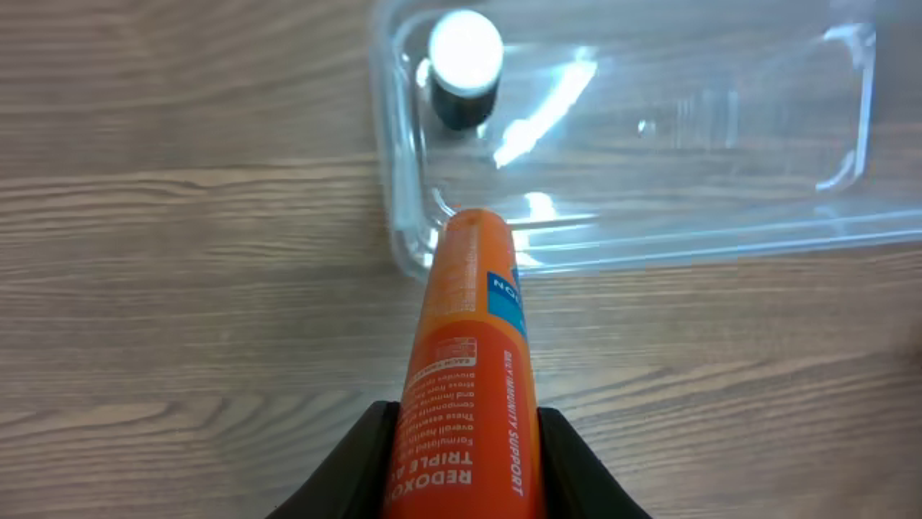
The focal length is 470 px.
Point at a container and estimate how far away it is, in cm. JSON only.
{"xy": [667, 146], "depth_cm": 30.7}
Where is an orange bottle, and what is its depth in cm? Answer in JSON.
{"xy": [466, 460], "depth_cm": 6.7}
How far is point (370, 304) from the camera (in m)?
0.322
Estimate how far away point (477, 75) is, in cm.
18.4
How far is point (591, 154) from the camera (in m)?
0.306
